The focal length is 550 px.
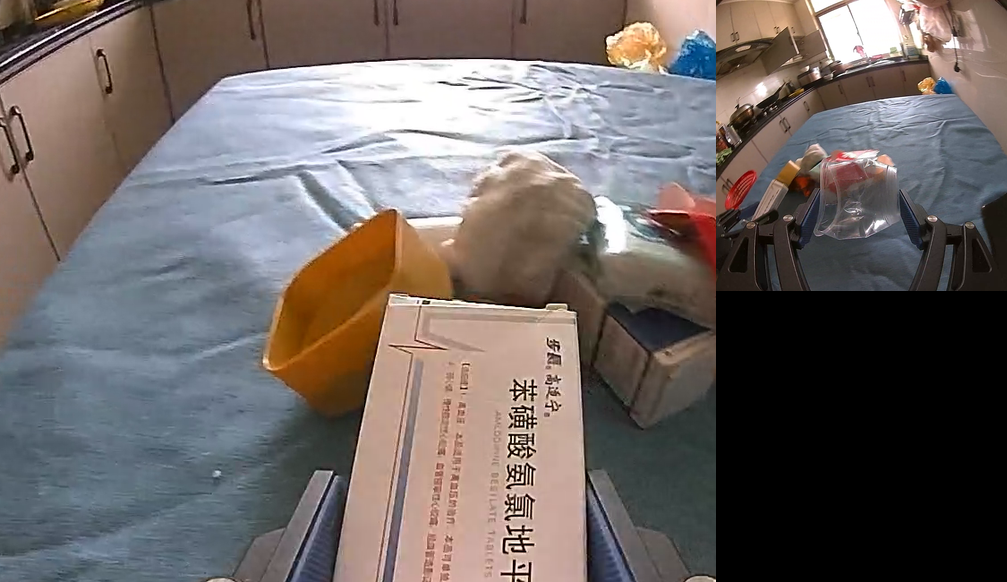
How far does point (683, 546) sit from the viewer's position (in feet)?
0.459

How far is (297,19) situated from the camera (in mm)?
1489

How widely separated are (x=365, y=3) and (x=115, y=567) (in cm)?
158.3

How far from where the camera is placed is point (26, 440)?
0.206m

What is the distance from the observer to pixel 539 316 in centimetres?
13.3

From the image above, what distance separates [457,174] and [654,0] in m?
1.245

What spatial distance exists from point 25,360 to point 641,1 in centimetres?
156.8

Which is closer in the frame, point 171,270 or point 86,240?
point 171,270

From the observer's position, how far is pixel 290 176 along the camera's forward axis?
0.368m

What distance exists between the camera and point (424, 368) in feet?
0.422

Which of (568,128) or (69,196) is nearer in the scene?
(568,128)

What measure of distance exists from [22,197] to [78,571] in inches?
42.83

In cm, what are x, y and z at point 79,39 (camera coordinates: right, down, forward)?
(-72.0, -62.6, 114.6)

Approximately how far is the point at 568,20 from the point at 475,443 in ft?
5.318

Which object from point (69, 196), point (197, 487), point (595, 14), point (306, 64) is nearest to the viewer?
point (197, 487)

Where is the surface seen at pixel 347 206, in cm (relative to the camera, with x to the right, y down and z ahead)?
(-0.7, -5.0, 32.5)

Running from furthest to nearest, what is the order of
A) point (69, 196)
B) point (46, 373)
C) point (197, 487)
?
point (69, 196) → point (46, 373) → point (197, 487)

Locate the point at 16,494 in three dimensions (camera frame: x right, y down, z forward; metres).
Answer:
(-0.146, 0.077, 0.185)

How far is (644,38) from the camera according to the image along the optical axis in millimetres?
906

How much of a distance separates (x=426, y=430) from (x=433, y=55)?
5.192ft

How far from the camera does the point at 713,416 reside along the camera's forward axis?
0.178m

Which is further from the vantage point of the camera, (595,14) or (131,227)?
(595,14)

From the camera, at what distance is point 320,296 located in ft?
0.749
